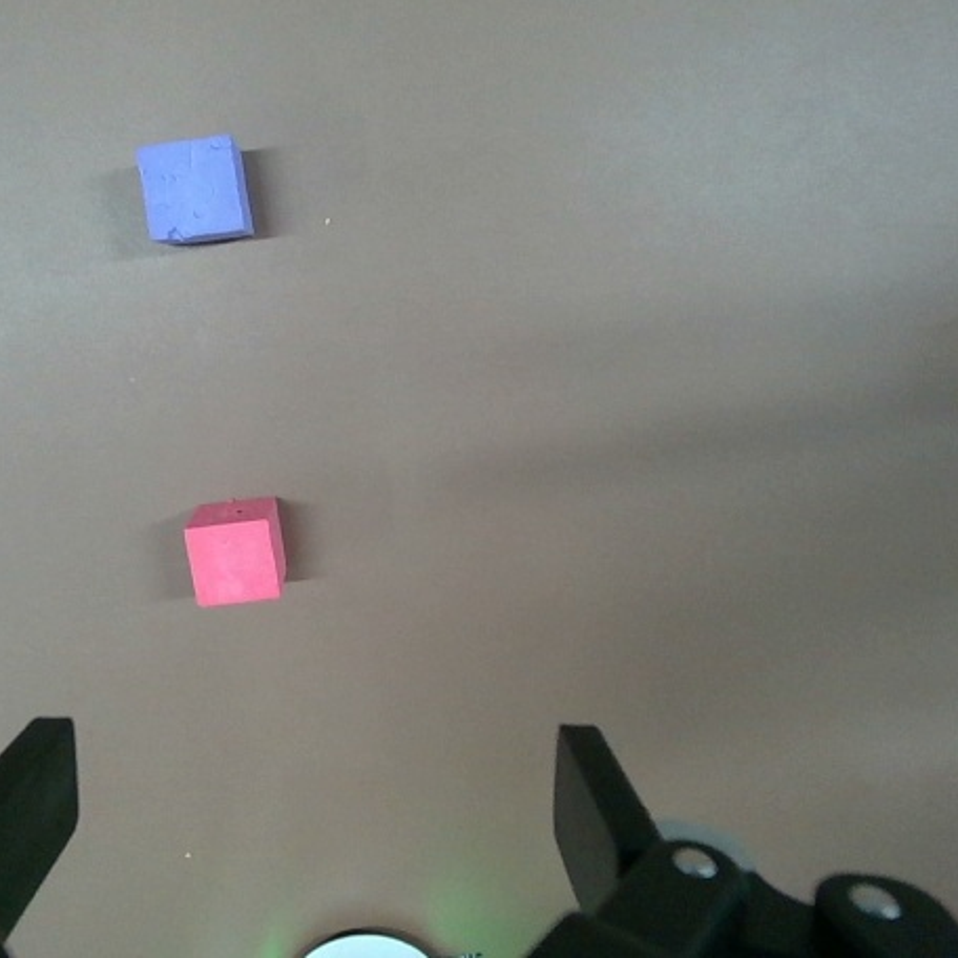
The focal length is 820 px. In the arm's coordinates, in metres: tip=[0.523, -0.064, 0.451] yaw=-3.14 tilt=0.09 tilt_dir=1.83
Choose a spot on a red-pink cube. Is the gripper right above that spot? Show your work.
Red-pink cube: at (232, 538)
Spot straight below the gripper: (340, 439)
Offset right in the image: about -0.077 m
Offset up in the image: about -0.061 m
Image right, in the arm's axes = (cos(yaw), sin(yaw)) = (cos(-3.14), sin(-3.14)) = (-1.000, -0.002)
Image up, in the arm's axes = (-sin(yaw), cos(yaw)) = (0.002, -1.000)
Move = offset right * image right + offset up * image up = -0.077 * (-1.000, -0.002) + (-0.061) * (0.002, -1.000) = (0.077, 0.061) m
Goal = tip + move = (0.523, -0.064) + (0.077, 0.061) = (0.600, -0.003) m
Length of the move = sqrt(0.077^2 + 0.061^2) = 0.098 m
Lined up (within 0.02 m)? 0.098 >= 0.02, so no
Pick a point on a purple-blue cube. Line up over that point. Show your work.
Purple-blue cube: at (196, 192)
Spot straight below the gripper: (340, 439)
Offset right in the image: about -0.088 m
Offset up in the image: about 0.171 m
Image right, in the arm's axes = (cos(yaw), sin(yaw)) = (cos(-3.14), sin(-3.14)) = (-1.000, -0.002)
Image up, in the arm's axes = (-sin(yaw), cos(yaw)) = (0.002, -1.000)
Move = offset right * image right + offset up * image up = -0.088 * (-1.000, -0.002) + 0.171 * (0.002, -1.000) = (0.088, -0.171) m
Goal = tip + move = (0.523, -0.064) + (0.088, -0.171) = (0.611, -0.235) m
Length of the move = sqrt(0.088^2 + (-0.171)^2) = 0.192 m
Lined up already (within 0.02 m)? 0.192 >= 0.02, so no
